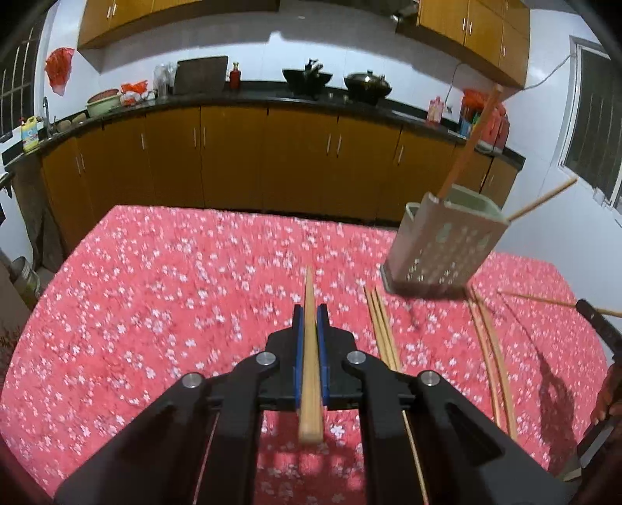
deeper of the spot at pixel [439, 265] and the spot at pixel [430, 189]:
The spot at pixel [430, 189]
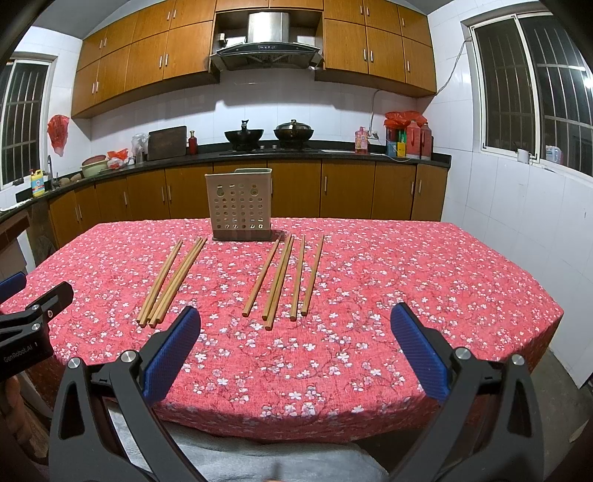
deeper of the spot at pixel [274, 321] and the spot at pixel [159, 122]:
The spot at pixel [159, 122]
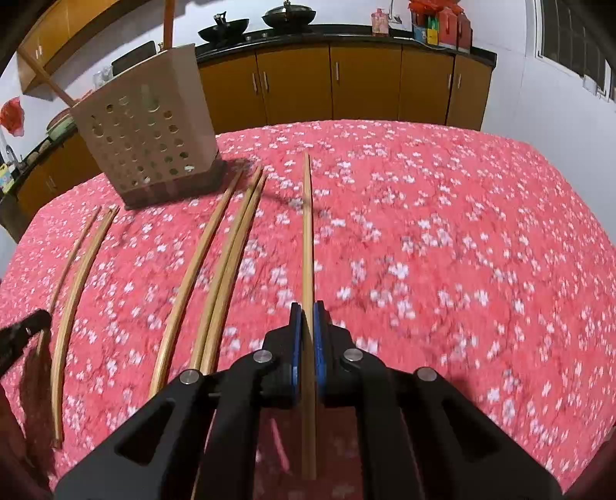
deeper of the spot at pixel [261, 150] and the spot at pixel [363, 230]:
The spot at pixel [261, 150]
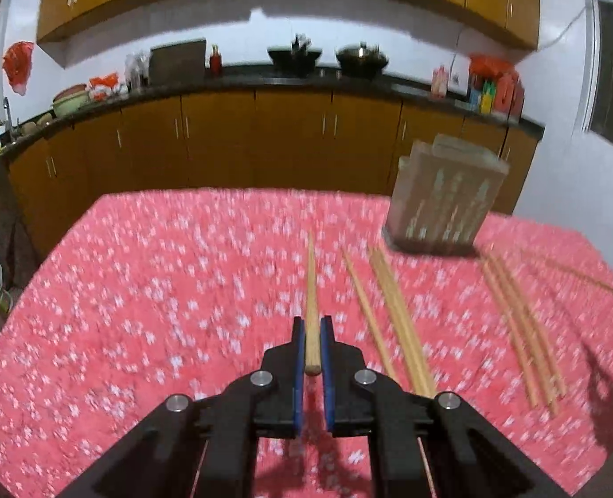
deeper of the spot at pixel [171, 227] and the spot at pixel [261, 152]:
The spot at pixel [261, 152]
